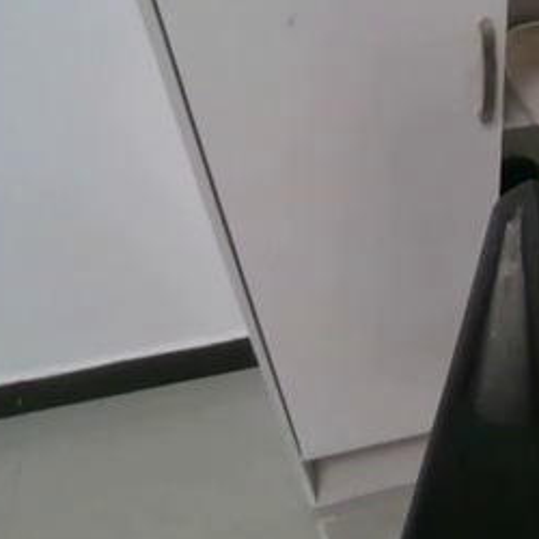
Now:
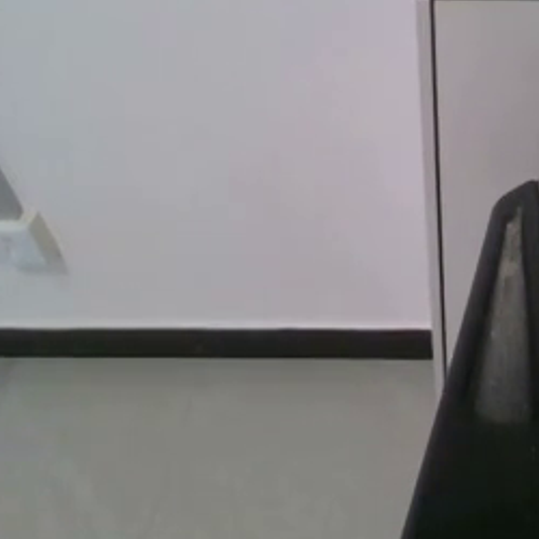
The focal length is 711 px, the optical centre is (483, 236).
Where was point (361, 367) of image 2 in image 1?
[207, 386]
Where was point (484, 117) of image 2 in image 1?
[233, 101]
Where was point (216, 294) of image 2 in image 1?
[30, 341]
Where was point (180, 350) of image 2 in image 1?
[2, 409]
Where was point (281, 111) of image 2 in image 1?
[55, 135]
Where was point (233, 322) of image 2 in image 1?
[57, 367]
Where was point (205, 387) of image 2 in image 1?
[39, 441]
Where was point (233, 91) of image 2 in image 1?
out of view
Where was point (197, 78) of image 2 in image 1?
out of view
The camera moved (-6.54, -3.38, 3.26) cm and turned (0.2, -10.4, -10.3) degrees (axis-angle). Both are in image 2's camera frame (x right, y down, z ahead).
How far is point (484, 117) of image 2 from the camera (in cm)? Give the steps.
In image 1: (233, 101)
Lens distortion: small
With the camera's turn undone = (233, 101) rotated by (-0.2, 10.4, 10.3) degrees = (396, 80)
Shift in x = 396 - 484 = -88 px
Pixels from centre = 396 - 483 = -87 px
Depth = (focal length × move right - pixels from centre × move ahead) / shift = (711 × (-6.54) - (-87) × 3.26) / (-88) = (-4649.94 - (-283.62)) / (-88) = -4366.32 / (-88) = 49.6 cm
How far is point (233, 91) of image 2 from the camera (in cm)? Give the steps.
In image 1: out of view, so can't triangulate
Depth by eye ≈ 80.5 cm
